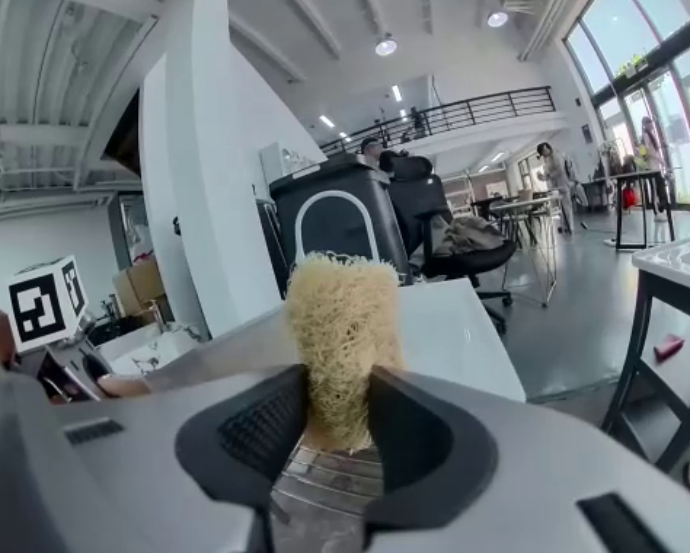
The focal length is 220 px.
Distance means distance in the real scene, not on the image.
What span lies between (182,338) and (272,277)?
45.4 cm

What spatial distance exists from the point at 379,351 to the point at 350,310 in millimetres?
25

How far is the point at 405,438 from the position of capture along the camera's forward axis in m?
0.078

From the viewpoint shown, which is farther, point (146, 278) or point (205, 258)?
point (146, 278)

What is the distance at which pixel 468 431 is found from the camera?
5.2 centimetres

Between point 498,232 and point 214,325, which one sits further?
point 498,232

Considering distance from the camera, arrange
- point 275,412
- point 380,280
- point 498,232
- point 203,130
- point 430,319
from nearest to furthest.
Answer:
point 275,412
point 380,280
point 430,319
point 203,130
point 498,232

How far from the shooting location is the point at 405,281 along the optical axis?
1.003 metres

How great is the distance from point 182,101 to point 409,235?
4.370 feet

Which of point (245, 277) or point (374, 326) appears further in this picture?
point (245, 277)

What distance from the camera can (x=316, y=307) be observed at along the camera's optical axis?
0.338ft

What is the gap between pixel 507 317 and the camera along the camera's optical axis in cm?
120.4

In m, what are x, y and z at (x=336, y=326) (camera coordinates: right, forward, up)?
(-0.004, 0.099, -0.023)

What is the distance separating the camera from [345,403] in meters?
0.102

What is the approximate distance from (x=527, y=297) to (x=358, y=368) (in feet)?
5.937

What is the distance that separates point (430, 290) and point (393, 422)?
1.930ft

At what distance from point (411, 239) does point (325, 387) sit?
1325 mm

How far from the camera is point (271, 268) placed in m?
0.877

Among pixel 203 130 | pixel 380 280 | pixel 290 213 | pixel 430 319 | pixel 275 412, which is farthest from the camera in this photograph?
pixel 290 213

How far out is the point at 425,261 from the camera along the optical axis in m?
1.187

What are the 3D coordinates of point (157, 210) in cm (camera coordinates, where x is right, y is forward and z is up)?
(-132.6, 122.7, 44.8)

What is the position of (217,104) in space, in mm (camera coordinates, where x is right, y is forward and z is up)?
(-503, 639, 669)

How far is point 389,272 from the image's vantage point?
0.347 ft
